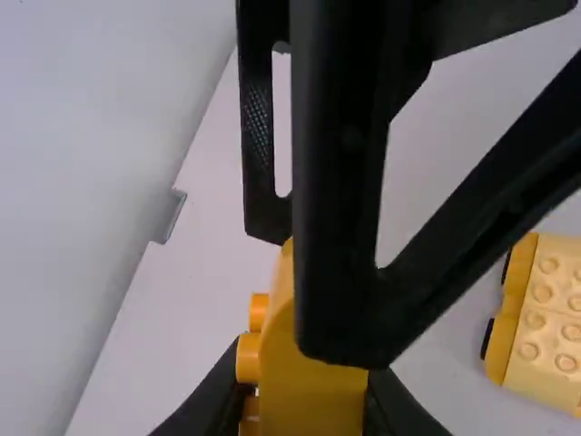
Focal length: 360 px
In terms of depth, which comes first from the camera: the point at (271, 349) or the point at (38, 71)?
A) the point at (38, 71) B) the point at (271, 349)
B)
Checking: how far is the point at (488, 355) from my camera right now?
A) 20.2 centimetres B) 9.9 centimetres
A)
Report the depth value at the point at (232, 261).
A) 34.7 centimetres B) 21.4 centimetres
A)
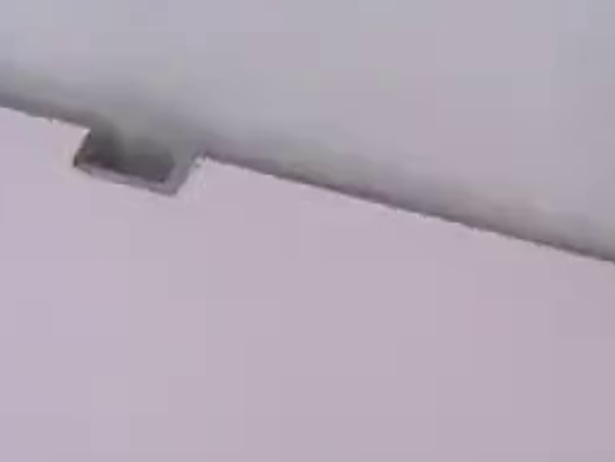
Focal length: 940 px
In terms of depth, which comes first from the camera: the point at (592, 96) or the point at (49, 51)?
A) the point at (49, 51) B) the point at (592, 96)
B)
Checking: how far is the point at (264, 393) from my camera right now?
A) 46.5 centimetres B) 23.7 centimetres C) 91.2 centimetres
A)
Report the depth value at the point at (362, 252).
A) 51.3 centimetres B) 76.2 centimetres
A)
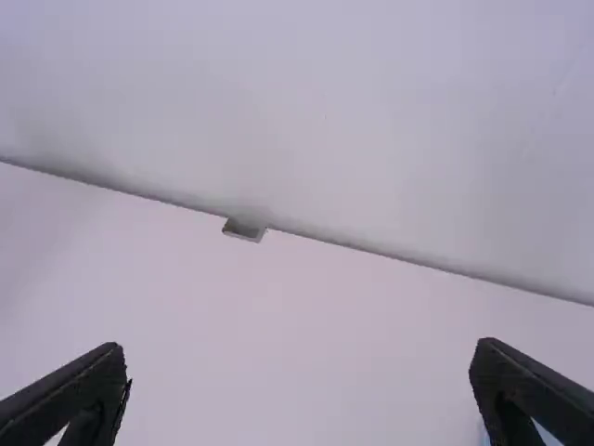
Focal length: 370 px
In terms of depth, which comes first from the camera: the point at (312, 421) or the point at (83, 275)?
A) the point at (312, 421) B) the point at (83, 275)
A)
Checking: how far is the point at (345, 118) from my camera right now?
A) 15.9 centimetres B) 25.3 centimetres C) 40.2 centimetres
C)
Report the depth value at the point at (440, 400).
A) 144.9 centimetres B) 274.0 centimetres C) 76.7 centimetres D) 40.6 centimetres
D)
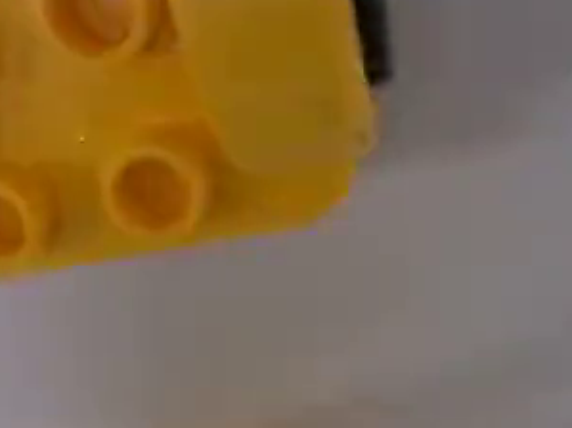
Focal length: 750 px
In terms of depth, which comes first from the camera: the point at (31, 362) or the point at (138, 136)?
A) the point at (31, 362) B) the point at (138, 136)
B)
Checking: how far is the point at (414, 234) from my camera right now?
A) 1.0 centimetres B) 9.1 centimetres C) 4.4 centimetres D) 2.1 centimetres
B)
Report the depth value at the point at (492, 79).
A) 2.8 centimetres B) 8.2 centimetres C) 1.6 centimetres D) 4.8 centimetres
B)
